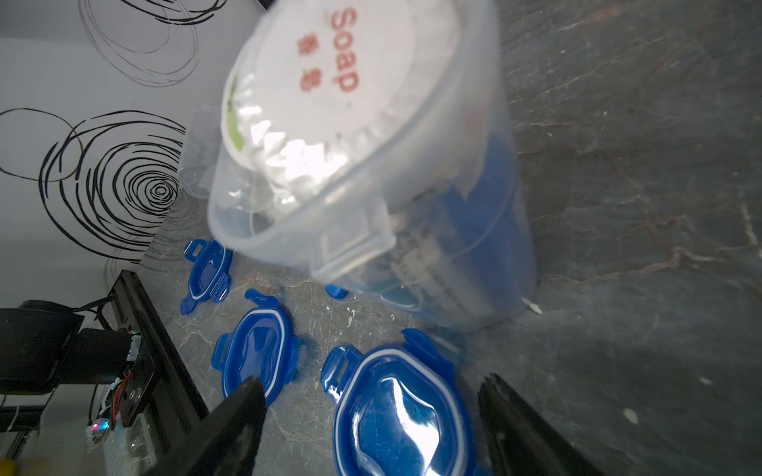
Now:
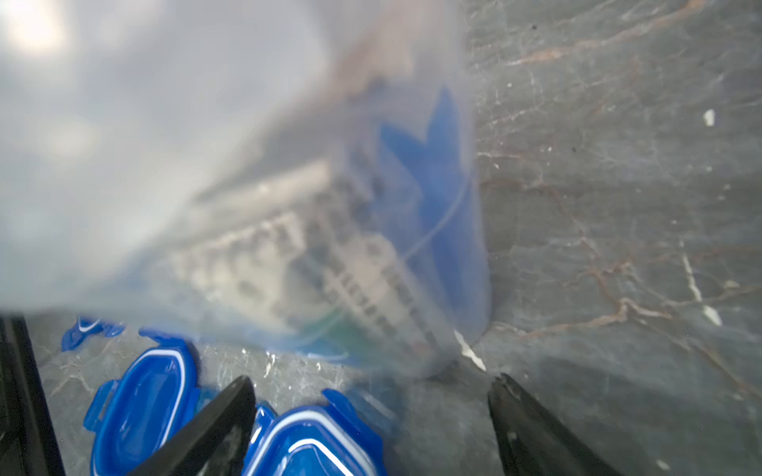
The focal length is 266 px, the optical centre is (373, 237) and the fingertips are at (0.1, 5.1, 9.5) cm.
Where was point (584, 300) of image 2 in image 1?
[636, 251]
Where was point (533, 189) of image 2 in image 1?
[587, 154]
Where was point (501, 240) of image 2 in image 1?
[555, 203]
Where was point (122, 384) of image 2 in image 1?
[234, 336]
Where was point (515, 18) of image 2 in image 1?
out of view
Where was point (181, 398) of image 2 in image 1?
[283, 344]
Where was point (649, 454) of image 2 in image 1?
[692, 373]
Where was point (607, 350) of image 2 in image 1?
[657, 292]
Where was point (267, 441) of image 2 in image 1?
[358, 371]
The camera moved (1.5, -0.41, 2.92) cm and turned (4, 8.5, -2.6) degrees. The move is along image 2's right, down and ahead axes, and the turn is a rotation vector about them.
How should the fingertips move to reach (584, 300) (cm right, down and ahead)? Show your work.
In image 1: (636, 251)
Lens distortion: small, but non-square pixels can throw off triangulation
Depth by eye ≈ 11.3 cm
Right of the camera ≈ 9.0 cm
Down from the camera ≈ 2.5 cm
From the fingertips = (right, down, depth) - fingertips = (9.0, 2.5, 11.3) - (0.1, 5.1, 9.5) = (8.9, -2.6, 1.8) cm
Is that point where the fingertips would close? no
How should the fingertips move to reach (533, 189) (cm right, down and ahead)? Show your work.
In image 1: (587, 154)
Lens distortion: small
Corrected for the turn = (587, 154) rotated by (-4, -8.5, 2.6) degrees = (528, 189)
Parallax in x = 528 - 533 = -5 px, too small to triangulate
Depth by eye ≈ 14.4 cm
Right of the camera ≈ 8.7 cm
Down from the camera ≈ -2.4 cm
From the fingertips = (right, down, depth) - fingertips = (8.7, -2.4, 14.4) - (0.1, 5.1, 9.5) = (8.6, -7.5, 4.9) cm
Is that point where the fingertips would close? no
